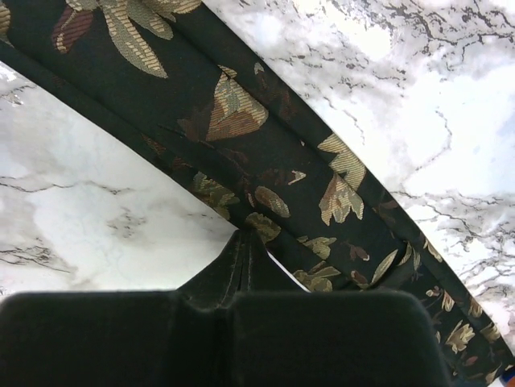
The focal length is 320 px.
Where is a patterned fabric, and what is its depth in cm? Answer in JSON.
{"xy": [154, 70], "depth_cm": 9.9}
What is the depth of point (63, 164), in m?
0.119
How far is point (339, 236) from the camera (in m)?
0.146
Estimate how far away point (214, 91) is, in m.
0.106
